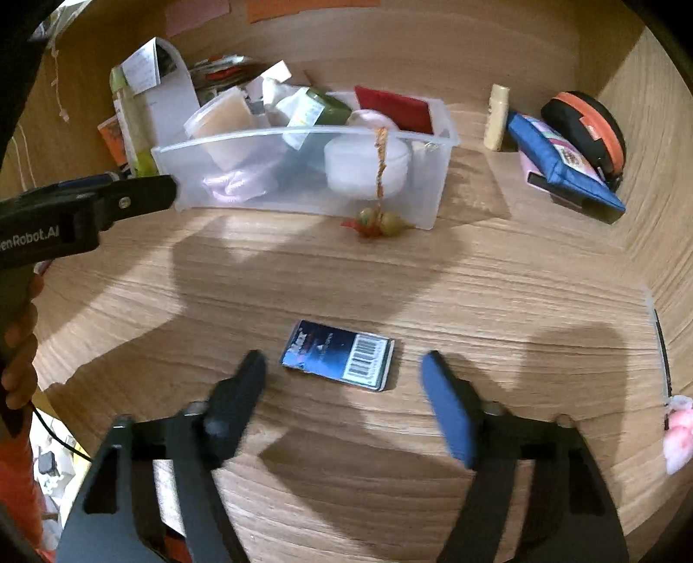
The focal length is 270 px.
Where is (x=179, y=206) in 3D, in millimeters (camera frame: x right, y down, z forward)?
(-171, -85, 232)

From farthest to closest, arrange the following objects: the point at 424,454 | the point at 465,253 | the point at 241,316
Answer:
the point at 465,253 > the point at 241,316 > the point at 424,454

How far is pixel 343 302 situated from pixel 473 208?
5.86 inches

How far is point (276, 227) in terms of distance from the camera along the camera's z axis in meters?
0.202

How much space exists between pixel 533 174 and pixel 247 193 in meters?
0.302

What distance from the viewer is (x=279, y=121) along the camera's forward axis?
0.222 m

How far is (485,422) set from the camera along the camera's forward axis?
6.7 centimetres

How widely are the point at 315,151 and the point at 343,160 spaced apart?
0.065 feet

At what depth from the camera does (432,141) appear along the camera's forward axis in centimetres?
13.1

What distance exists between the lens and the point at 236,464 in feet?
0.308

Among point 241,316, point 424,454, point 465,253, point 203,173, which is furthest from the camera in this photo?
point 203,173

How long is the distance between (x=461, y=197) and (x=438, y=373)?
186 mm

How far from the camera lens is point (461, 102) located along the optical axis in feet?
0.987

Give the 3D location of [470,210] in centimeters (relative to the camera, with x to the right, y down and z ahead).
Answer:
(11.0, -6.6, 20.5)

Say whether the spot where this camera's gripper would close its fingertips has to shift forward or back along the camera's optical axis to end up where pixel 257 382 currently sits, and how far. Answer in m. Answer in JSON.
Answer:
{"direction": "back", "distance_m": 0.031}

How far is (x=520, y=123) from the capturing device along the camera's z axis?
243mm

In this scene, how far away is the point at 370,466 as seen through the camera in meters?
0.093

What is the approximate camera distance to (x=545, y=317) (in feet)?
0.431

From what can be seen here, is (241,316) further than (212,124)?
No

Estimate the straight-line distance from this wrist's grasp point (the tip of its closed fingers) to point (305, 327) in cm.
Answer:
2.6

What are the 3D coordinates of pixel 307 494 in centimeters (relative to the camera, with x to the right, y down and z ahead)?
(-1.5, 8.6, 8.6)

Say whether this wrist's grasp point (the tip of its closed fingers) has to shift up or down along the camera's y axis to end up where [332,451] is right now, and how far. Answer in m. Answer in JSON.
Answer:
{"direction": "down", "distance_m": 0.033}

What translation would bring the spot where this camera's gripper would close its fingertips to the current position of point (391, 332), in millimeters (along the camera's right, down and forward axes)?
(24, -13, 7)

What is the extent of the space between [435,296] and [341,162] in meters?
0.104

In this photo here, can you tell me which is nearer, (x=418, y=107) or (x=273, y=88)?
(x=418, y=107)

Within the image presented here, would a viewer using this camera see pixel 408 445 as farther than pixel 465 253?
No

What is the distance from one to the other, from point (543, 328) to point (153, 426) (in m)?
0.194
